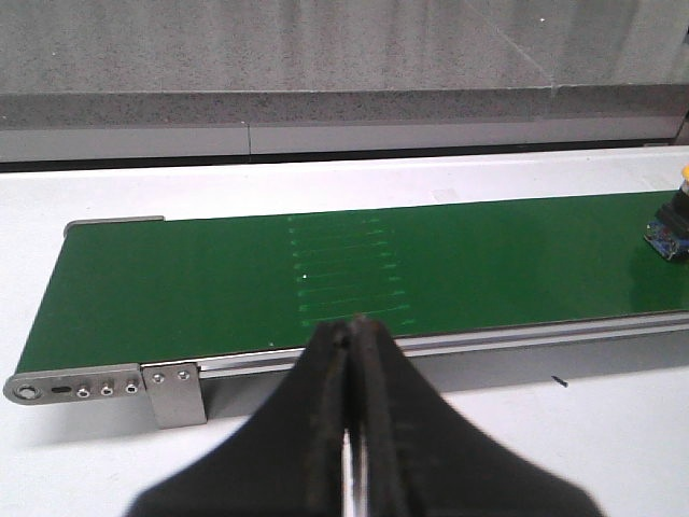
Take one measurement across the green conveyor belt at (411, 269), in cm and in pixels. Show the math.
Real size ~ 48.2 cm
Endpoints: (43, 299), (652, 250)
Size in pixels = sqrt((652 - 43)**2 + (299 - 250)**2) = 611 px
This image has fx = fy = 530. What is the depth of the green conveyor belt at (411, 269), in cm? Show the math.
Distance = focal length * real size / size in pixels = 530 * 48.2 / 611 = 41.8 cm
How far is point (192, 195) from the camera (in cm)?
60.0
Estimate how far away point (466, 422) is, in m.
0.076
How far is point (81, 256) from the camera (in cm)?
41.4
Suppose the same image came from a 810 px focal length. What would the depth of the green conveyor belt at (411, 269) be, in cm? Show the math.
Distance = focal length * real size / size in pixels = 810 * 48.2 / 611 = 63.9 cm
